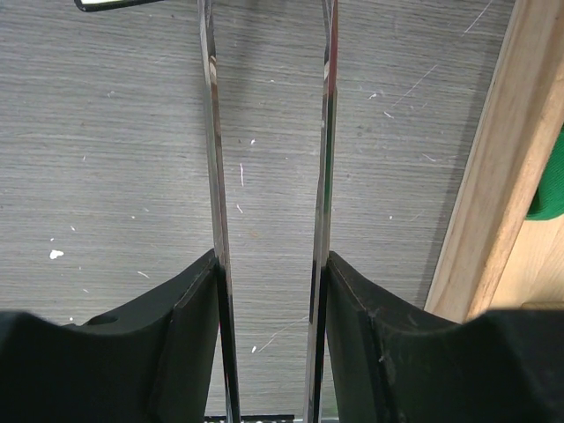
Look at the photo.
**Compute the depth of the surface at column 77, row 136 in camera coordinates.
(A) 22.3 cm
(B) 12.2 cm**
(A) 22.3 cm

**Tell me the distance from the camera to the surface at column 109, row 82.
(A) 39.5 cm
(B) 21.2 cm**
(B) 21.2 cm

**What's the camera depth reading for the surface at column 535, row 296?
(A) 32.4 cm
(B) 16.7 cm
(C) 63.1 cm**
(A) 32.4 cm

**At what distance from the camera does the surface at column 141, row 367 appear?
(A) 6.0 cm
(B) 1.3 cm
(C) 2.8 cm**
(A) 6.0 cm

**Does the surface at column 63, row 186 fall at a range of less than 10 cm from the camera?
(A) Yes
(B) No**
(B) No

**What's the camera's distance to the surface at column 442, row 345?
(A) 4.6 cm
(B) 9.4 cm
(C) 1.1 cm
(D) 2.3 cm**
(A) 4.6 cm

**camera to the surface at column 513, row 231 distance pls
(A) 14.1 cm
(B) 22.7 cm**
(B) 22.7 cm

